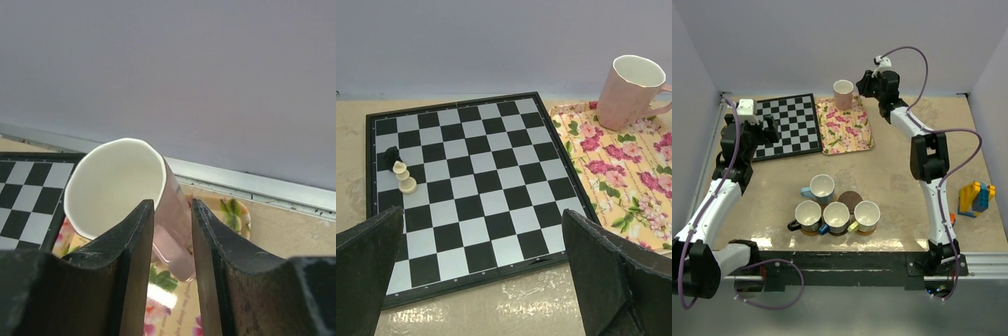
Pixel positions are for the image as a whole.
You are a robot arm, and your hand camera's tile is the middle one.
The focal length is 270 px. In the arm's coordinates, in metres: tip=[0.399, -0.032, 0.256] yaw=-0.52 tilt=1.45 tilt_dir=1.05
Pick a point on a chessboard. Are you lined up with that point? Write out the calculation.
Chessboard: pixel (472, 189)
Where the gripper would land if lowered vertically: (482, 297)
Gap right in the image ≈ -0.020 m
Gap up in the image ≈ 0.143 m
Image right, in the arm's axes = (cos(yaw), sin(yaw)) = (cos(-0.52), sin(-0.52)) = (0.868, -0.497)
Image up, in the arm's axes = (-sin(yaw), cos(yaw)) = (0.497, 0.868)
Move = gap right × image right + gap up × image up = -0.020 × (0.868, -0.497) + 0.143 × (0.497, 0.868) = (0.054, 0.134) m
New position = tip + move = (0.399, -0.032) + (0.054, 0.134) = (0.453, 0.102) m
Distance to move = √(0.054² + 0.134²) = 0.144 m
Lined up (within 0.02 m)? 0.144 ≥ 0.02, so no
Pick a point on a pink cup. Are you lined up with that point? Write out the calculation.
Pink cup: pixel (626, 98)
Where the gripper would land if lowered vertically: (482, 297)
Gap right in the image ≈ 0.221 m
Gap up in the image ≈ 0.278 m
Image right, in the arm's axes = (cos(yaw), sin(yaw)) = (cos(-0.52), sin(-0.52)) = (0.868, -0.497)
Image up, in the arm's axes = (-sin(yaw), cos(yaw)) = (0.497, 0.868)
Move = gap right × image right + gap up × image up = 0.221 × (0.868, -0.497) + 0.278 × (0.497, 0.868) = (0.330, 0.131) m
New position = tip + move = (0.399, -0.032) + (0.330, 0.131) = (0.729, 0.099) m
Distance to move = √(0.330² + 0.131²) = 0.355 m
Lined up (within 0.02 m)? 0.355 ≥ 0.02, so no
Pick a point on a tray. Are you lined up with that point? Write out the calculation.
Tray: pixel (633, 183)
Where the gripper would land if lowered vertically: (482, 297)
Gap right in the image ≈ 0.241 m
Gap up in the image ≈ 0.171 m
Image right, in the arm's axes = (cos(yaw), sin(yaw)) = (cos(-0.52), sin(-0.52)) = (0.868, -0.497)
Image up, in the arm's axes = (-sin(yaw), cos(yaw)) = (0.497, 0.868)
Move = gap right × image right + gap up × image up = 0.241 × (0.868, -0.497) + 0.171 × (0.497, 0.868) = (0.294, 0.029) m
New position = tip + move = (0.399, -0.032) + (0.294, 0.029) = (0.693, -0.003) m
Distance to move = √(0.294² + 0.029²) = 0.295 m
Lined up (within 0.02 m)? 0.295 ≥ 0.02, so no
